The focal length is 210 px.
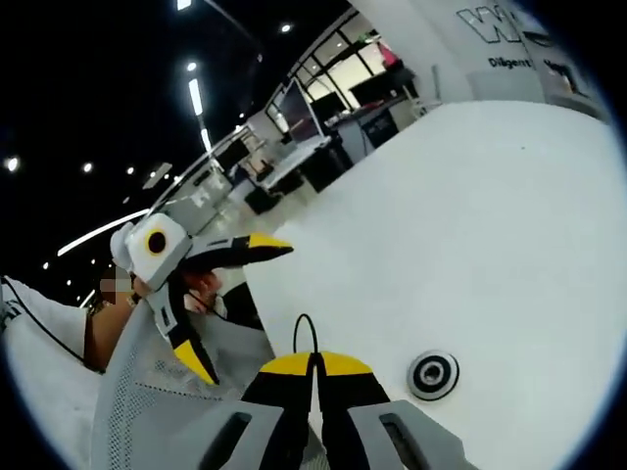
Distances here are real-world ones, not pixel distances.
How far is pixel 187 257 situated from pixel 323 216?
1.062 feet

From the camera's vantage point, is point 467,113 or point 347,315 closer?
point 347,315

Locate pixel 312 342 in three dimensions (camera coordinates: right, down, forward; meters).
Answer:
(-0.005, 0.116, 0.235)

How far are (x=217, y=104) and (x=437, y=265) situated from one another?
13.950 ft

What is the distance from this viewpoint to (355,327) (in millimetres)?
219

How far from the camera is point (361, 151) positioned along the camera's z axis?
1869 mm

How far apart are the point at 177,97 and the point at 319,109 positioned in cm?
209.4

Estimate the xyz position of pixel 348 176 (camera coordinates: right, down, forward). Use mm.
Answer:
(93, -206, 572)

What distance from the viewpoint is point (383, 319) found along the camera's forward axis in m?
0.21

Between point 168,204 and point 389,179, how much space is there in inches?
197.14

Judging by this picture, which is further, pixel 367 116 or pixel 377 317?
pixel 367 116

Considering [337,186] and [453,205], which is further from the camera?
[337,186]

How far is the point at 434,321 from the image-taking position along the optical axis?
6.69 inches

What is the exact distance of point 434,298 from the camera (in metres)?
0.19

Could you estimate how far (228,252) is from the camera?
0.21m

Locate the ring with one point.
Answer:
(305, 335)

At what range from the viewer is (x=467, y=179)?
0.28m

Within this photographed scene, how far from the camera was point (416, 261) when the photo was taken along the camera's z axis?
235 mm
